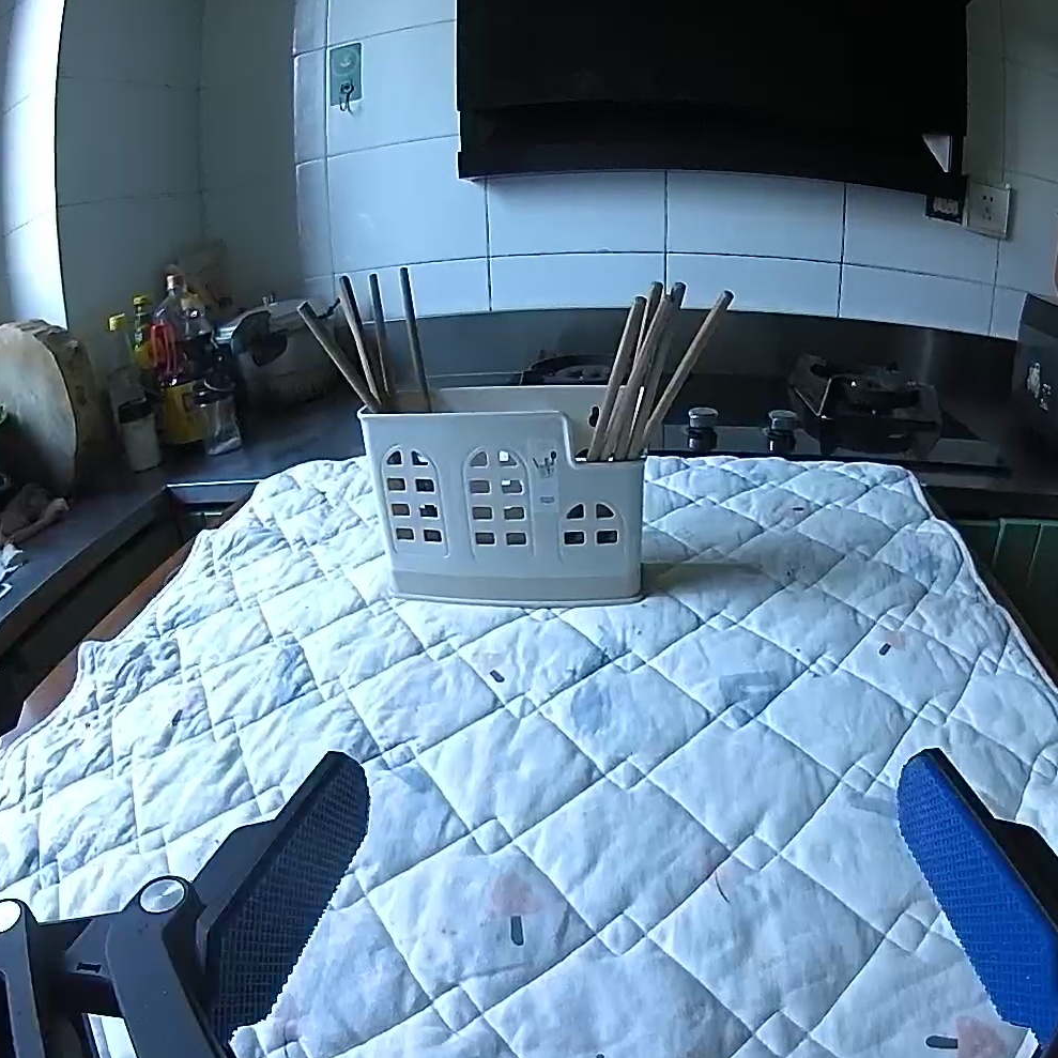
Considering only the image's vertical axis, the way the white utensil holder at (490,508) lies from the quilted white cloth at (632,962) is up.
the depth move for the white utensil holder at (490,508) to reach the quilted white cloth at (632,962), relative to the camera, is closer
